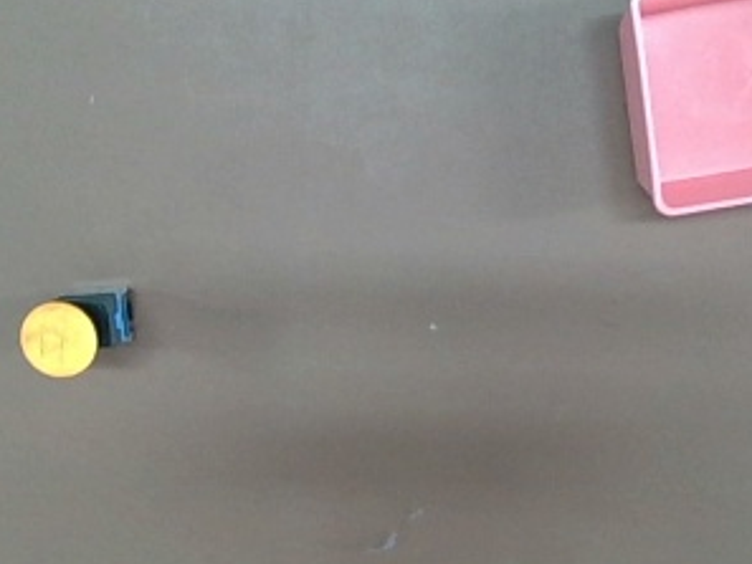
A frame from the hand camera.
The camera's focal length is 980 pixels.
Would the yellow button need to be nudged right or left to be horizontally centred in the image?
Right

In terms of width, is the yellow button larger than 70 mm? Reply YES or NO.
NO

